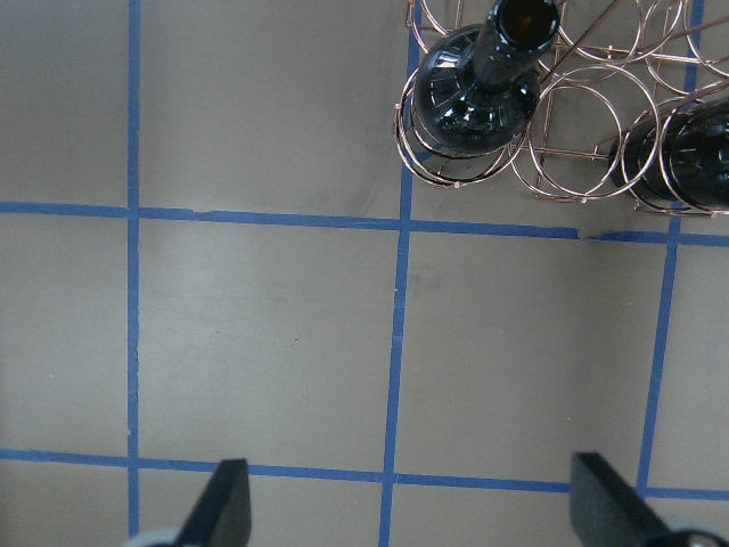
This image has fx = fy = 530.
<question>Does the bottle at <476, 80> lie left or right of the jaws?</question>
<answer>right</answer>
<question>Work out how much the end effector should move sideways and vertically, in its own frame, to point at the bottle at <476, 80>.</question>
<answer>right by 4.2 cm, up by 14.1 cm</answer>
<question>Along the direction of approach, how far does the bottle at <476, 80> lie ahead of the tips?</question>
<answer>about 11.7 cm</answer>
